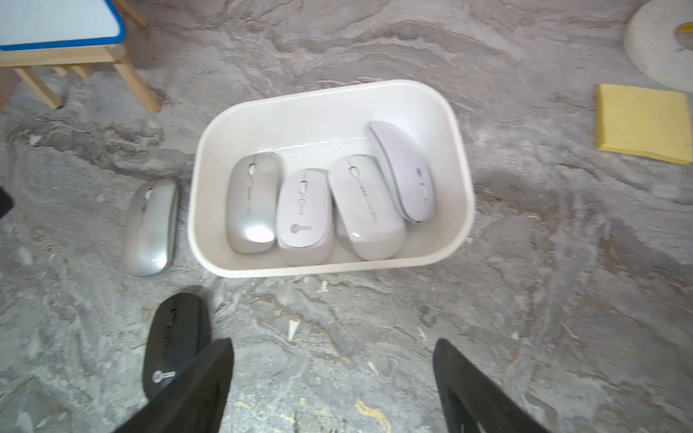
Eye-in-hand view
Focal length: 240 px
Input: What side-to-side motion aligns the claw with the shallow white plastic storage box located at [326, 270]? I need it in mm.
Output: left by 6mm
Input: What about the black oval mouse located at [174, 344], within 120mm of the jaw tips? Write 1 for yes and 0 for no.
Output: 0
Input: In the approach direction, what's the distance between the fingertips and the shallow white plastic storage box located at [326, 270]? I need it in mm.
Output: 95mm
